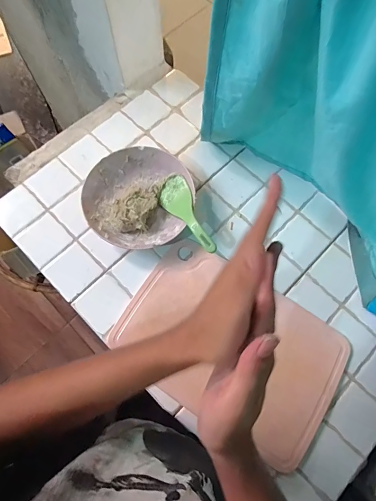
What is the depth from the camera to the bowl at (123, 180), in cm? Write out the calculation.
Edges: (81, 198), (195, 198)
Actual size parallel to the image plane ~ 20.9 cm
Size in the image = 195 - 81 = 114 px
Focal length ~ 330 px
Distance from the camera = focal length * actual size / size in the image = 330 * 20.9 / 114 = 60.5 cm
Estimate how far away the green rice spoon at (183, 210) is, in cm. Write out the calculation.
Edges: (174, 174), (209, 252)
Actual size parallel to the image plane ~ 14.8 cm
Size in the image = sqrt((209 - 174)**2 + (252 - 174)**2) = 85 px
Distance from the camera = focal length * actual size / size in the image = 330 * 14.8 / 85 = 57.5 cm
